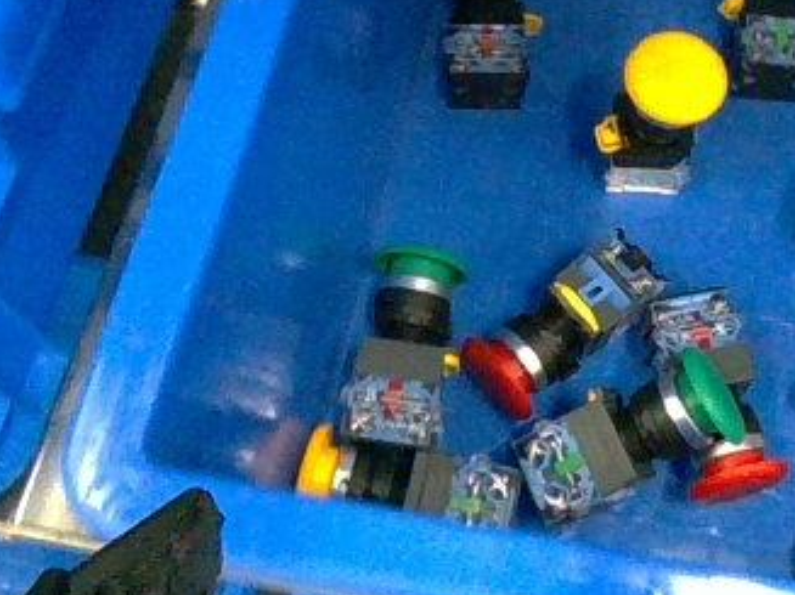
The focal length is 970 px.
Relative to the jaws, the side-to-side position of the yellow button at (672,78) is 4.4 cm to the right.
Along where the gripper points, the separation between its tips and the yellow button at (672,78) is 27.4 cm.
